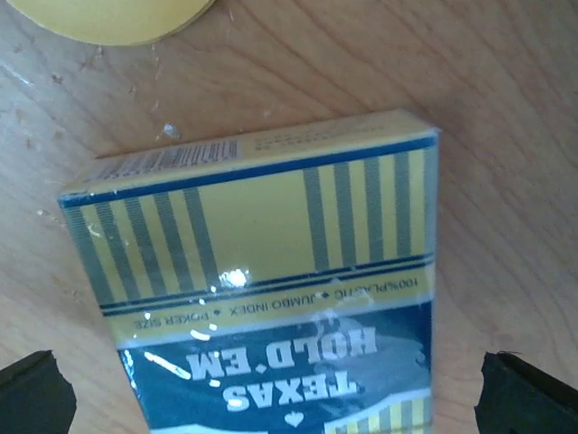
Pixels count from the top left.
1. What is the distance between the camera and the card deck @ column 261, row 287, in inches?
3.3 in
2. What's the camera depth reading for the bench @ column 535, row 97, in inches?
3.7 in
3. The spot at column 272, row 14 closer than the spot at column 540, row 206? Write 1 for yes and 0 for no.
1
